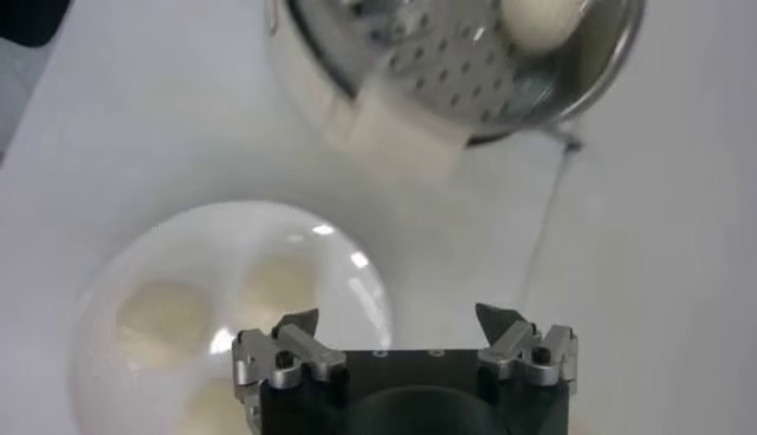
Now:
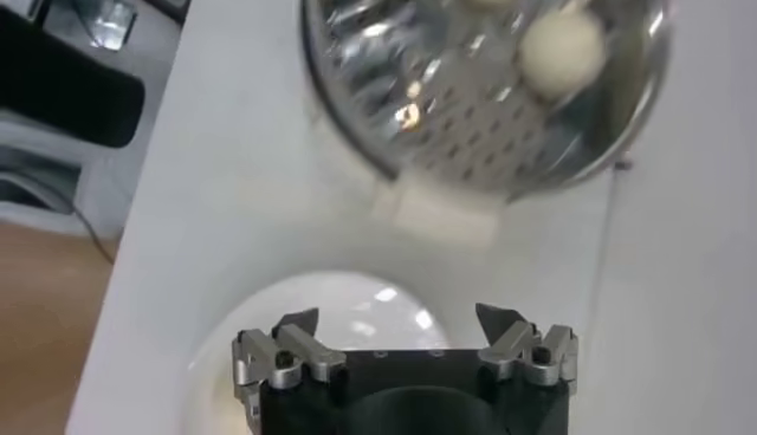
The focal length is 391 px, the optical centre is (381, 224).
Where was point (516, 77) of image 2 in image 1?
[493, 20]
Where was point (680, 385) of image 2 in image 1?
[591, 358]
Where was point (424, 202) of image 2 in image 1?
[386, 118]
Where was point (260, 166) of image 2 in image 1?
[206, 75]
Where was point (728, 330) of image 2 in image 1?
[637, 312]
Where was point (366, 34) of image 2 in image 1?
out of view
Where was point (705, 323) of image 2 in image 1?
[620, 303]
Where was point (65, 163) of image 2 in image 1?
out of view
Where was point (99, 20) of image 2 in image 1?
out of view
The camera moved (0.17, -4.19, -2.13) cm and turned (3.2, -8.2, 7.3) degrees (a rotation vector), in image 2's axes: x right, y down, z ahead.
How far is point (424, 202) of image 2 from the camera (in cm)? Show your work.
In image 1: (386, 118)
Lens distortion: small
Corrected for the turn = (386, 118) rotated by (-3.2, 8.2, -7.3) degrees = (430, 137)
Parallax in y = 137 - 202 = -65 px
Pixels from centre = 137 - 224 = -87 px
Depth = (focal length · move down - pixels from centre · move ahead) / parallax = (391 · (-4.19) - (-87) · (-2.13)) / (-65) = (-1638.29 - 185.31) / (-65) = -1823.6 / (-65) = 28.1 cm
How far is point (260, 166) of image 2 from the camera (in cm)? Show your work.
In image 1: (206, 75)
Lens distortion: small
Corrected for the turn = (206, 75) rotated by (-3.2, 8.2, -7.3) degrees = (257, 125)
Parallax in y = 125 - 166 = -41 px
Pixels from centre = 125 - 224 = -99 px
Depth = (focal length · move down - pixels from centre · move ahead) / parallax = (391 · (-4.19) - (-99) · (-2.13)) / (-41) = (-1638.29 - 210.87) / (-41) = -1849.16 / (-41) = 45.1 cm
